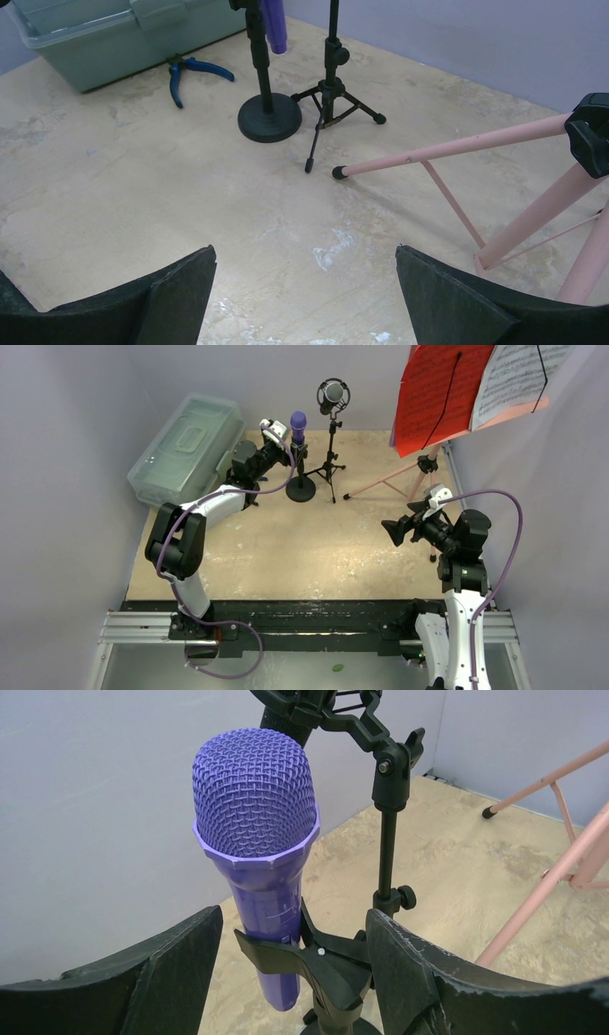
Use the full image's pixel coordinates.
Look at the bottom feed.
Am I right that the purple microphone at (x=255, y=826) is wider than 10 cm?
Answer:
no
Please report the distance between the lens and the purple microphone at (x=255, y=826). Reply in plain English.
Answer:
Depth: 11.2 cm.
